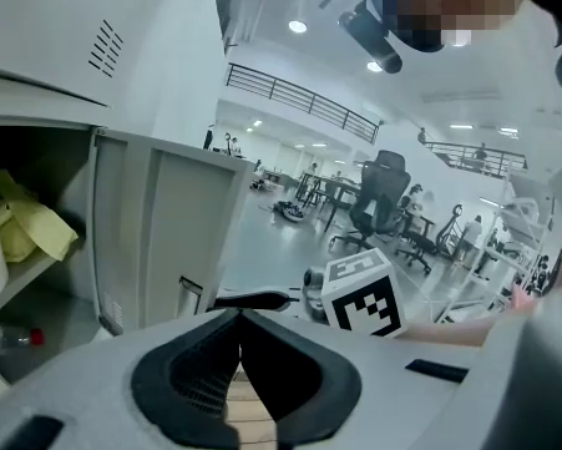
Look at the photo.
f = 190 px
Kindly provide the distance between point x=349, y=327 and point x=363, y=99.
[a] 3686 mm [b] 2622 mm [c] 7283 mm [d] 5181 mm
[c]

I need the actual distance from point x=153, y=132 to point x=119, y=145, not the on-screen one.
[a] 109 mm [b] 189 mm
[a]

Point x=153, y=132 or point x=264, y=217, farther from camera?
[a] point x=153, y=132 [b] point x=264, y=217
[b]

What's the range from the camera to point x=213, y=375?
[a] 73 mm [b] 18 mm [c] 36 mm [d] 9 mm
[a]

